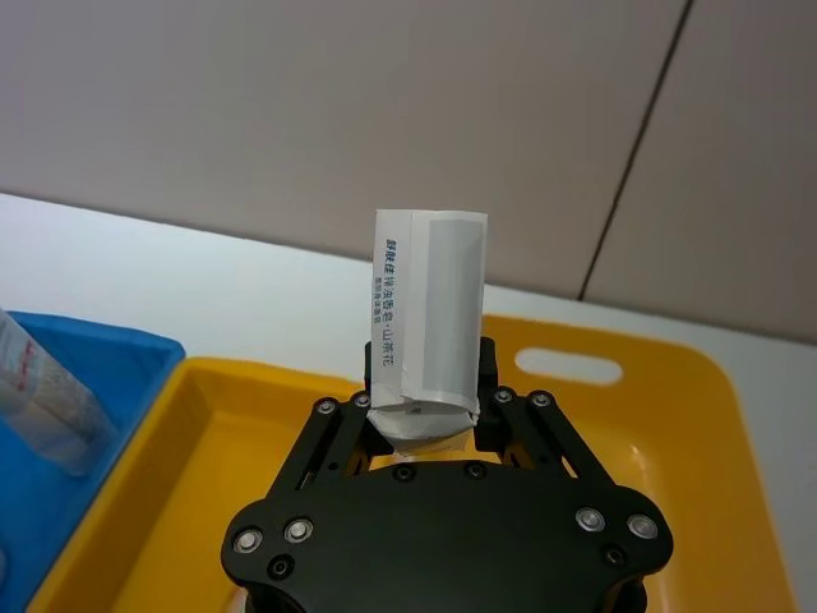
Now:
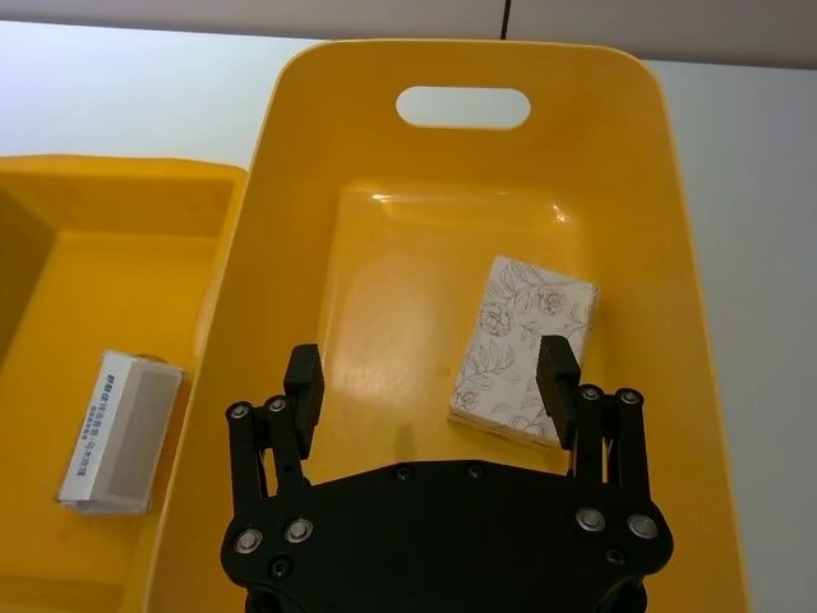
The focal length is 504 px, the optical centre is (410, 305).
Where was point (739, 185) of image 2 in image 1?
[790, 440]
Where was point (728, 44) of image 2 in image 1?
[765, 318]
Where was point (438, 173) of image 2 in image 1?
hidden
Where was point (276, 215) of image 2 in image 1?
hidden
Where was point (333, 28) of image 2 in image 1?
hidden
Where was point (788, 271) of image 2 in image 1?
out of view
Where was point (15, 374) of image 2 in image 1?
[163, 547]
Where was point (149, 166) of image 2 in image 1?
[318, 386]
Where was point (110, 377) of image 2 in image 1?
hidden
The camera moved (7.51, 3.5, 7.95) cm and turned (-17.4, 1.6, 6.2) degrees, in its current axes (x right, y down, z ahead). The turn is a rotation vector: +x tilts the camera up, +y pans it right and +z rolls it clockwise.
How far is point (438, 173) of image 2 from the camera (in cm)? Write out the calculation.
Match in image 1: hidden, so can't triangulate
Depth by eye: about 34.8 cm
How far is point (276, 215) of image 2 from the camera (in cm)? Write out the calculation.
Match in image 1: hidden, so can't triangulate
Depth by eye: about 27.1 cm
